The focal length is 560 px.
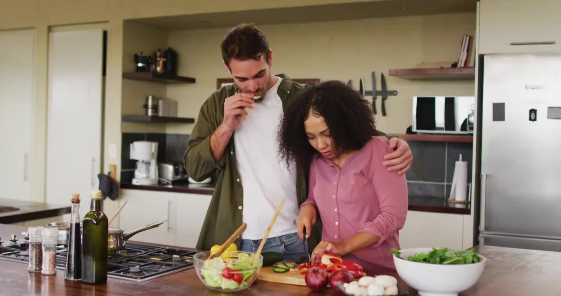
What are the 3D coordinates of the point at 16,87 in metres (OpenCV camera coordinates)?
(-2.49, -0.57, 5.28)

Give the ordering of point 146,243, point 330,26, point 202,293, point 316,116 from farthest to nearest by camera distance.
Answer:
1. point 330,26
2. point 146,243
3. point 316,116
4. point 202,293

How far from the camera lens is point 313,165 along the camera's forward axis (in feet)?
6.84

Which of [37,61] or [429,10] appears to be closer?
[429,10]

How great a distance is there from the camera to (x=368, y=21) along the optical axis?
4.37 meters

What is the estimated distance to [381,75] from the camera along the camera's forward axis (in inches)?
169

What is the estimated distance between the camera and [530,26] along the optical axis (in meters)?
3.52

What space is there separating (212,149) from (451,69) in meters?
2.19

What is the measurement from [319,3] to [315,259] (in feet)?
8.44

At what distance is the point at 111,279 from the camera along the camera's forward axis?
5.59 feet

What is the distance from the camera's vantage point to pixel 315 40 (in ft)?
14.9

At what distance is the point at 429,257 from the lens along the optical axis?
4.97 ft

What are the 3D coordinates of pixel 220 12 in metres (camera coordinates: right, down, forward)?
(-0.46, -1.04, 4.32)

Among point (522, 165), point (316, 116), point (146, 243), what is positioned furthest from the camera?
point (522, 165)

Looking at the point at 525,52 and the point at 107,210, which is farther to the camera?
the point at 107,210

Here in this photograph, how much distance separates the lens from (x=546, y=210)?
347 centimetres

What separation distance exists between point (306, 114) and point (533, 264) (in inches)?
38.8

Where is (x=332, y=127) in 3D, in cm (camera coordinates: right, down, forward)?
(17, -7, 187)

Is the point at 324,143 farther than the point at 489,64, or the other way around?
the point at 489,64

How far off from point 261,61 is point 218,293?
919mm

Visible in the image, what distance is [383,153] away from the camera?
1.95 m

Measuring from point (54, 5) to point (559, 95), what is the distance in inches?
163

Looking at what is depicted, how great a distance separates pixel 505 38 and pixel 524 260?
6.31 ft
